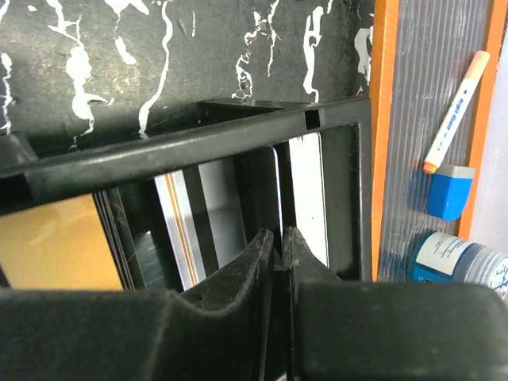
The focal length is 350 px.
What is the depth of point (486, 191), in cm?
44.9
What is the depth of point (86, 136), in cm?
14.8
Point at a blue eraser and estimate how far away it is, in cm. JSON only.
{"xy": [448, 190], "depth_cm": 30.6}
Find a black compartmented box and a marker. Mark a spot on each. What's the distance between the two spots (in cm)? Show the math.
Black compartmented box: pixel (197, 143), depth ≈ 10.2 cm
Marker: pixel (456, 111), depth ≈ 30.0 cm
Difference across the image ≈ 17.9 cm
Depth difference = 30.0 − 10.2 = 19.8 cm
Total distance = √(difference across the image² + depth difference²) = √(17.9² + 19.8²) = 26.7 cm
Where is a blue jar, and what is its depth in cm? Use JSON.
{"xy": [459, 262], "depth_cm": 29.8}
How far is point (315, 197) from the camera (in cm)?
15.7
